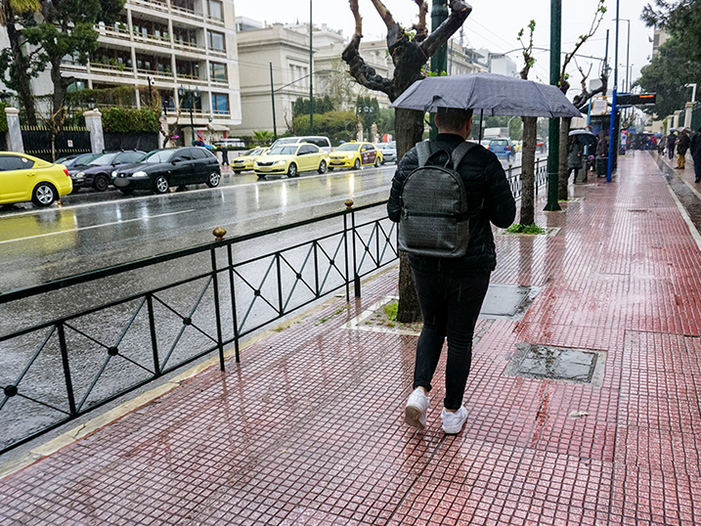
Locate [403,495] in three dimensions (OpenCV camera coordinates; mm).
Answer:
(274, 1201, 2988)

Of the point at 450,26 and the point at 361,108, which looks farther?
the point at 361,108

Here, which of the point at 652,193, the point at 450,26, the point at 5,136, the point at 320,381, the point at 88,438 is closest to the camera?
the point at 88,438

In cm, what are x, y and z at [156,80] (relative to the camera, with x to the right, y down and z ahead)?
(-1558, -1470, 4709)

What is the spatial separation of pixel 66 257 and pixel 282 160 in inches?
737

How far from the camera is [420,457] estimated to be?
3334mm

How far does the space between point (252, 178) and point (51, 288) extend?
2654cm

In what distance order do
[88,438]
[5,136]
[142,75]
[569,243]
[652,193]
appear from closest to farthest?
[88,438]
[569,243]
[652,193]
[5,136]
[142,75]

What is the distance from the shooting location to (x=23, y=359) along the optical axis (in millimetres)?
5406

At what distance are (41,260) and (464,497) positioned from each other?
348 inches

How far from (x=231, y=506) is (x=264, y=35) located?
65019 mm

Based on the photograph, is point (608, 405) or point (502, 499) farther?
point (608, 405)

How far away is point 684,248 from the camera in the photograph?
8726mm

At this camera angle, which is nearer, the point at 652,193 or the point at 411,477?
the point at 411,477

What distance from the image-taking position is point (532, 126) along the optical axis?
36.6 ft

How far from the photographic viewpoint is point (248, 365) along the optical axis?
4.89m

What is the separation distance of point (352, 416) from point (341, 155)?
30.2 m

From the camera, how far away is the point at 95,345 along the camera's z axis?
5736 mm

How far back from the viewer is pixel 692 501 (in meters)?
2.80

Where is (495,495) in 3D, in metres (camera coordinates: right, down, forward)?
(0.74, 1.19, 2.94)

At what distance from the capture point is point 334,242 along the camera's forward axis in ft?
34.9

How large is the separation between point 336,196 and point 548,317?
45.0 ft

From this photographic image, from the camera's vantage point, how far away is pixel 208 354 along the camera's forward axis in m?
5.40
